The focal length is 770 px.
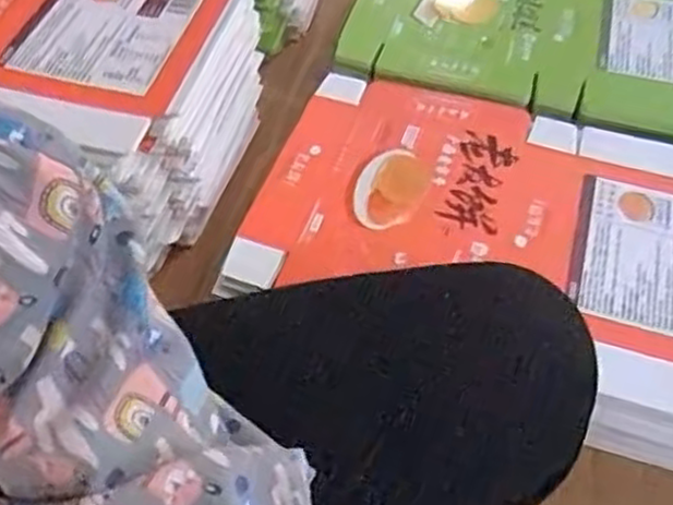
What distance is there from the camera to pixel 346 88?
32.60 inches

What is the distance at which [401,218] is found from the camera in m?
0.703

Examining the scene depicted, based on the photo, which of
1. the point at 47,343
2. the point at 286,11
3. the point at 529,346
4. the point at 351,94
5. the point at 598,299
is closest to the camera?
the point at 47,343

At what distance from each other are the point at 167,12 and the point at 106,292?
1.626ft

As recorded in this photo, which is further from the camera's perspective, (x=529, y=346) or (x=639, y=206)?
(x=639, y=206)

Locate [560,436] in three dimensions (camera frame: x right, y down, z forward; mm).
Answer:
(125, 102, 446)

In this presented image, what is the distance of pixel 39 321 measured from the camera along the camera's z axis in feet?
0.906

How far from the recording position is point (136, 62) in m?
0.688

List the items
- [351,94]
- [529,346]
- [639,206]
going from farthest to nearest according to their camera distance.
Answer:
[351,94] → [639,206] → [529,346]

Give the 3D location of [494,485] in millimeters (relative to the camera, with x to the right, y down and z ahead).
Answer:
(90, 132, 457)

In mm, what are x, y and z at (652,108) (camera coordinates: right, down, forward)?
(334, -153, 807)

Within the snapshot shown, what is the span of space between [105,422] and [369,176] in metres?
0.467

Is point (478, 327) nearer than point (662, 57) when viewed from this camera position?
Yes

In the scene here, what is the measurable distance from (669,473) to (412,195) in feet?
1.009

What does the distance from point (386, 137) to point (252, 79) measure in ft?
0.573

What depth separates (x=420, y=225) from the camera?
2.286 feet

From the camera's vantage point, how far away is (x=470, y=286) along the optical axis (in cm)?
45.2

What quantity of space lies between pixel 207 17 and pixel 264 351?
41.2 centimetres

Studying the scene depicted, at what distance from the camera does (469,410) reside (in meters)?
0.457

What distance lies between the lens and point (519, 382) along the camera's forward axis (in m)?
0.450

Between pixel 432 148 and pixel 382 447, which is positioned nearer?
pixel 382 447

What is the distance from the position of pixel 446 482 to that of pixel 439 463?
0.037ft

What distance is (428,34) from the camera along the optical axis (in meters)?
0.914
